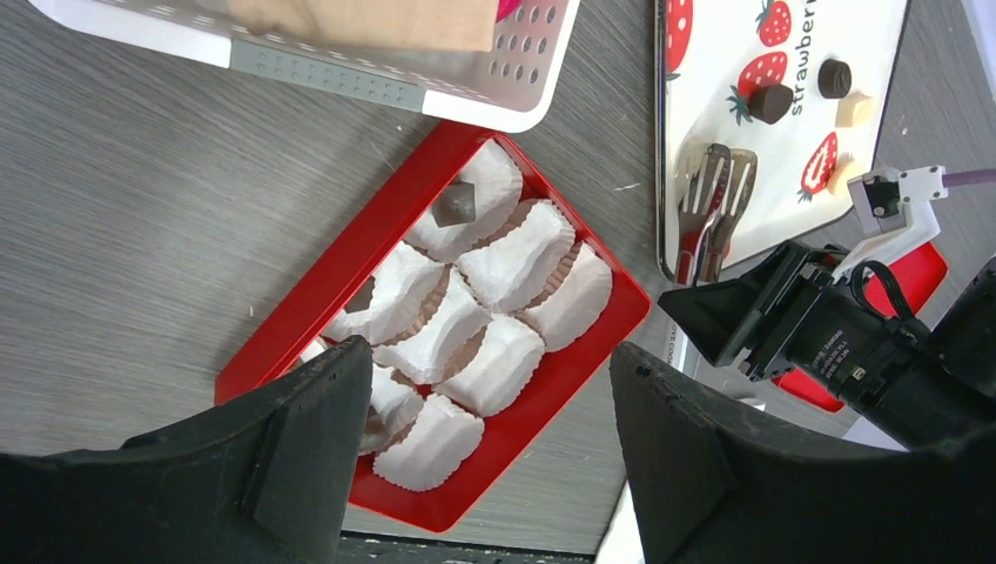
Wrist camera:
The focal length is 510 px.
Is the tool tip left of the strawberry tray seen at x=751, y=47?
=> yes
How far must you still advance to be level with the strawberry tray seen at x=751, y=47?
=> The strawberry tray seen at x=751, y=47: 317 mm.
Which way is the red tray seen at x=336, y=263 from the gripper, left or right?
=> That's left.
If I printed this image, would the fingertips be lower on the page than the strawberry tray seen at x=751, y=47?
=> Yes.
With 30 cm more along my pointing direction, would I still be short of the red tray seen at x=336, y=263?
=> no
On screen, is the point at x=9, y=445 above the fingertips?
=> No.
